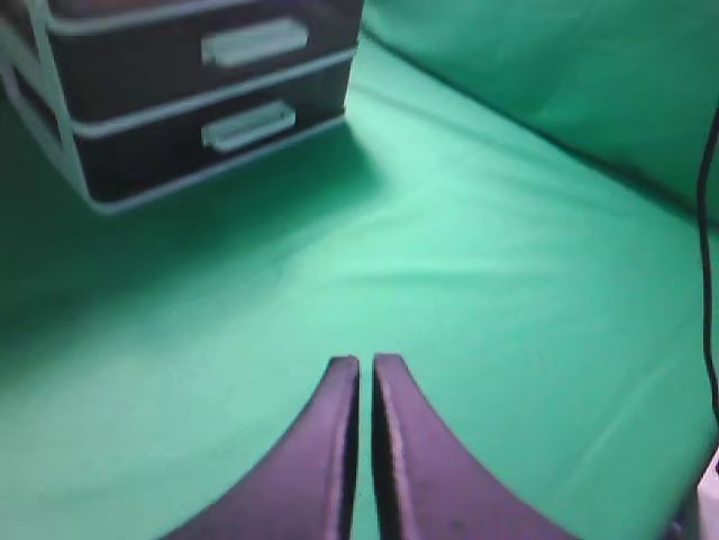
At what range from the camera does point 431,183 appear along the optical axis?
690 mm

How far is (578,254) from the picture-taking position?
2.114 ft

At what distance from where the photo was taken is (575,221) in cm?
68.6

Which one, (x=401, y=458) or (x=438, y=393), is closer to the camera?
(x=401, y=458)

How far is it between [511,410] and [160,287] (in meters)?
0.337

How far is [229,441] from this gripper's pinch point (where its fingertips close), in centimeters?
34.4

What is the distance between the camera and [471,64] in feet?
2.640

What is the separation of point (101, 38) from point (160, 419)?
30.4cm

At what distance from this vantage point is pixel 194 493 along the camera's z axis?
40.0cm

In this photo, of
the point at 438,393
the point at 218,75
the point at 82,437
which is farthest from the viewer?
the point at 218,75

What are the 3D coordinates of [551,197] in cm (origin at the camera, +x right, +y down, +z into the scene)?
(24.6, -6.9, 71.2)

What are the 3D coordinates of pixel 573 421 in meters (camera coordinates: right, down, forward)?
(0.189, 0.150, 0.491)

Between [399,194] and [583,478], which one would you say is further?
[399,194]

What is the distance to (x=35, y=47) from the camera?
1.622 feet

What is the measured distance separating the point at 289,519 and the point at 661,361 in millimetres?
586

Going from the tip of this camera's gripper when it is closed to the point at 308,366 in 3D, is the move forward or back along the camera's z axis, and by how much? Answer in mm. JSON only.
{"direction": "forward", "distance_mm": 363}

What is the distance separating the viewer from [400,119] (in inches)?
30.53

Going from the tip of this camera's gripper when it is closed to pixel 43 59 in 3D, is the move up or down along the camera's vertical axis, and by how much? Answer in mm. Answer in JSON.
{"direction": "up", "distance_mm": 190}

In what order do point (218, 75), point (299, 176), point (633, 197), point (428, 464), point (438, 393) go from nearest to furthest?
point (428, 464)
point (438, 393)
point (218, 75)
point (299, 176)
point (633, 197)

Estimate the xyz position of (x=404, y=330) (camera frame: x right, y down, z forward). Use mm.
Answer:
(43, 75, 527)

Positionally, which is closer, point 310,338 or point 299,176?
point 310,338

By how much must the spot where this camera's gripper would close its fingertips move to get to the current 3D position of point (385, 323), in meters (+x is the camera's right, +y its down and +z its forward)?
(0.023, 0.037, 0.409)

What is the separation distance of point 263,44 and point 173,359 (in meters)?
0.305

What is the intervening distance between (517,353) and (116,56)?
444mm

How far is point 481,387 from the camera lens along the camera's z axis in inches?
19.64

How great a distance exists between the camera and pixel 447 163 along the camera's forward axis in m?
0.725

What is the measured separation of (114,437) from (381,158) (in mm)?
443
